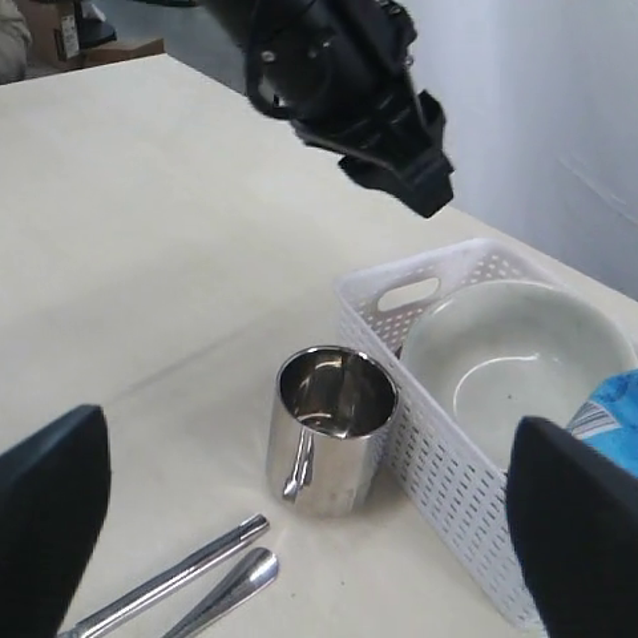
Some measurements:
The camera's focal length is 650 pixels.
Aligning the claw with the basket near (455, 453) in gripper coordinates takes 3.2 in right and 4.7 in down.
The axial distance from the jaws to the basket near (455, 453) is 7.2 in.
